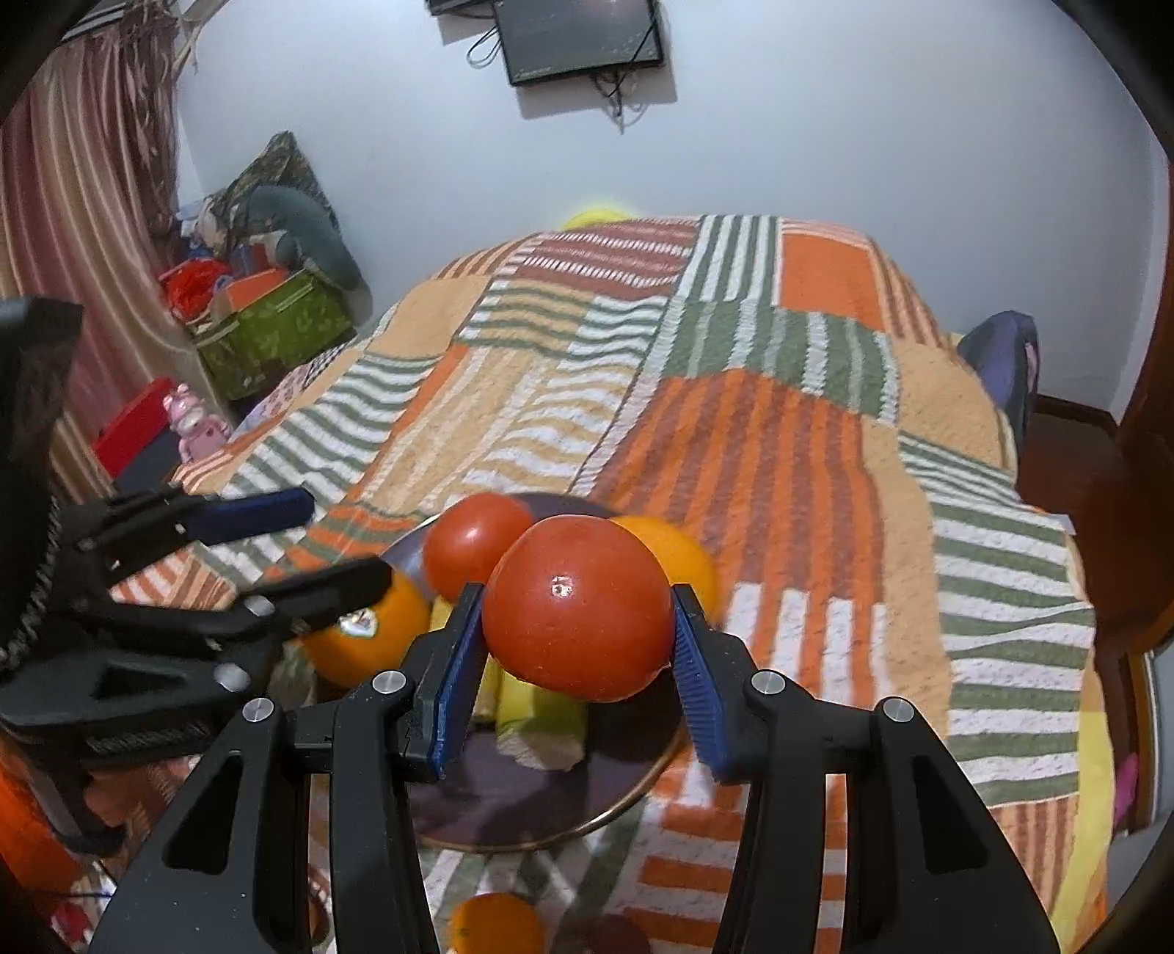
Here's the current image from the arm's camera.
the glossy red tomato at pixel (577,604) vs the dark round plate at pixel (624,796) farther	the dark round plate
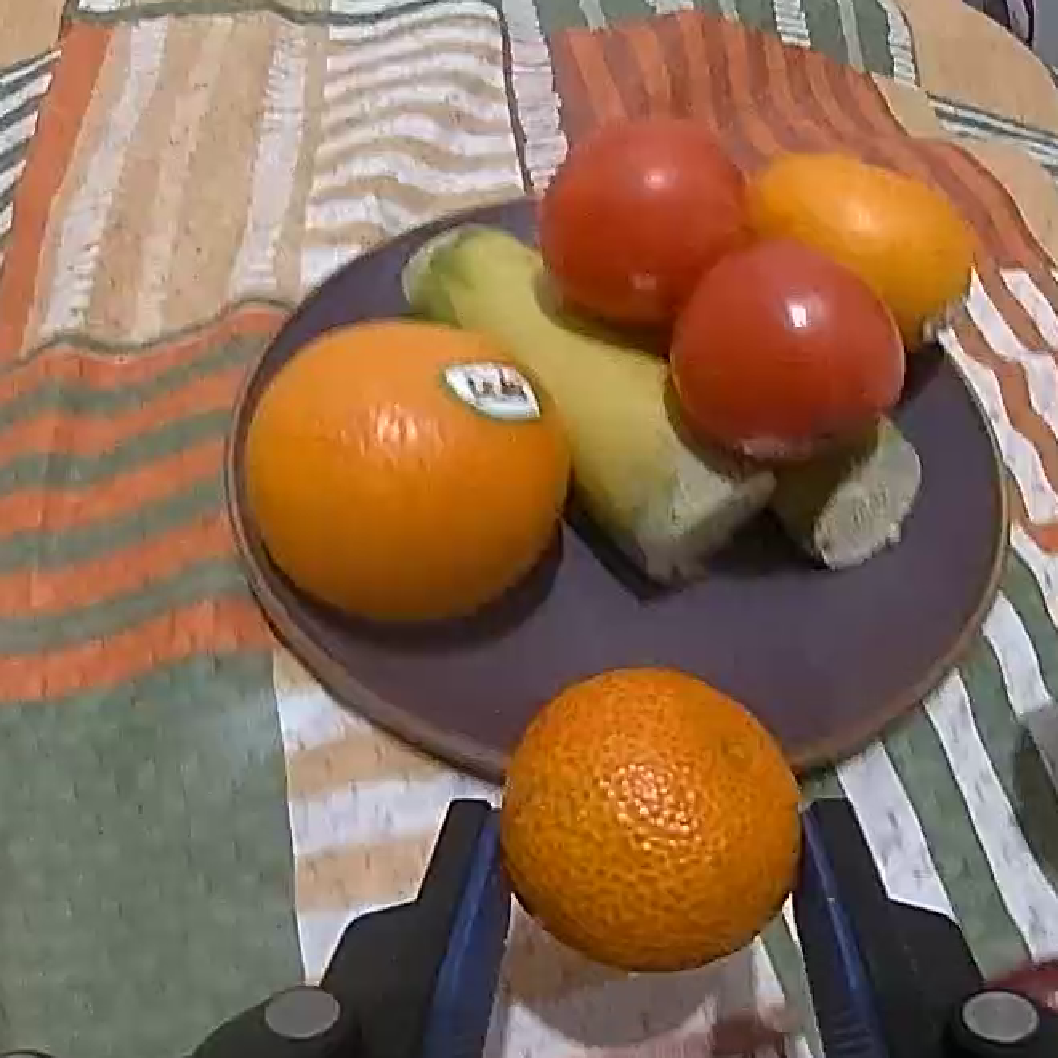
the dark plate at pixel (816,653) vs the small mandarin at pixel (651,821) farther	the dark plate
